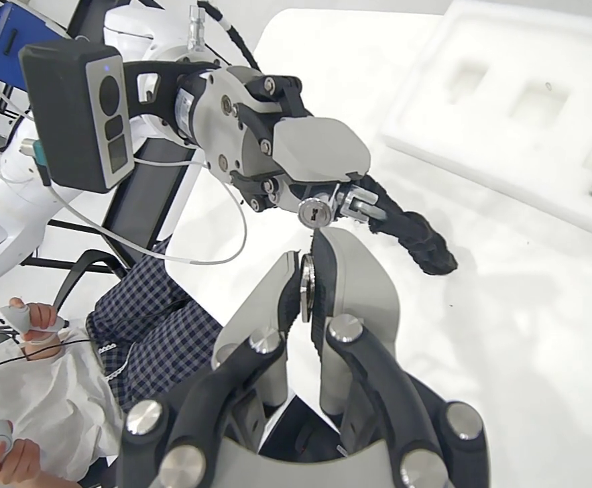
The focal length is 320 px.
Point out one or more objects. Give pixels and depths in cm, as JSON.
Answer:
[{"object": "keyhole", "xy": [314, 214], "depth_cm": 16.9}]

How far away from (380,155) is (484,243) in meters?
0.196

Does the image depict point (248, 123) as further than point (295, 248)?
No

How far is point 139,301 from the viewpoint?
83.2 centimetres

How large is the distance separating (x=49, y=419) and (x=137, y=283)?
0.347 metres

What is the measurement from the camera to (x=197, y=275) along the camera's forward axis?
0.656 metres

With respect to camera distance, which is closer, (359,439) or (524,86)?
(359,439)

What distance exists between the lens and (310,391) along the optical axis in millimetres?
476

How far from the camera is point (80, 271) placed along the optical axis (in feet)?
3.008

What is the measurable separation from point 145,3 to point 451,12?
794 mm

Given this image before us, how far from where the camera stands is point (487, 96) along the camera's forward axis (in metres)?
0.375

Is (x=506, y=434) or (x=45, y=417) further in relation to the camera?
(x=45, y=417)

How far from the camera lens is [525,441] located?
320 millimetres

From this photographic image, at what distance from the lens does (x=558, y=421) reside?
1.005ft

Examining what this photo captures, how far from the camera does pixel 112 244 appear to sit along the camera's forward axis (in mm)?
1280

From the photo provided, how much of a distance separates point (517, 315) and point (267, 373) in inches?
14.76

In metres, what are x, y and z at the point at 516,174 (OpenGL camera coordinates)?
(0.250, 0.080, -0.344)

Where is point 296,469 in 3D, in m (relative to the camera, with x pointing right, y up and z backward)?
(0.000, -0.044, -0.061)
